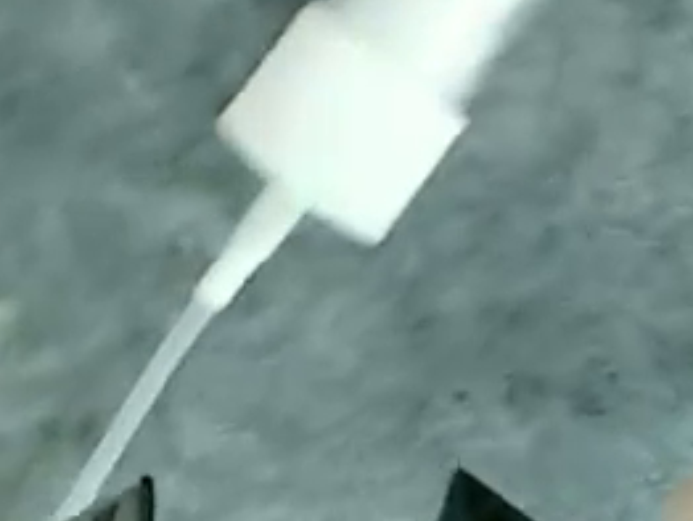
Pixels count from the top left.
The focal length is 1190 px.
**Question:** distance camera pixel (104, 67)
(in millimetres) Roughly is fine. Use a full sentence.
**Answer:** Pixel (104, 67) is at a depth of 138 mm.

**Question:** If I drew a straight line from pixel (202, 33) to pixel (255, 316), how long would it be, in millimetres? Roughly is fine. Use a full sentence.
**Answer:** Measured in 3D, the distance from pixel (202, 33) to pixel (255, 316) is 36 mm.

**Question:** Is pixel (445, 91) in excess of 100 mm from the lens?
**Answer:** Yes

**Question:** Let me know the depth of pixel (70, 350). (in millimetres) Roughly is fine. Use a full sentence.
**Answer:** In this image, the depth of pixel (70, 350) is roughly 151 mm.

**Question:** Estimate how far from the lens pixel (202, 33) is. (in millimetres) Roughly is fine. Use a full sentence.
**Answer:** The z-distance from the camera to pixel (202, 33) is 138 mm.

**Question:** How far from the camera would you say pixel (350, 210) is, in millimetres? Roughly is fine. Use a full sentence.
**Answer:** Pixel (350, 210) sits 139 mm from the camera.

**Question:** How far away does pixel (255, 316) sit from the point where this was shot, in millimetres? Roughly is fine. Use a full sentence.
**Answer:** The distance from the camera to pixel (255, 316) is 152 mm.

